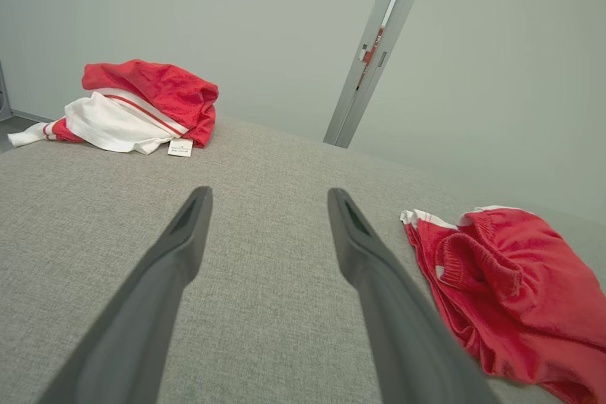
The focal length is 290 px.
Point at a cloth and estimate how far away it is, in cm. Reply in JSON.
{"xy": [149, 105], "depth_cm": 34.1}
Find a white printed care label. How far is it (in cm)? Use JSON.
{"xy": [180, 146], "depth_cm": 34.4}
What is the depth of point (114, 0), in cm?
68.4
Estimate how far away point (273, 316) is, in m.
0.203
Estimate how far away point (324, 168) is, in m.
0.385
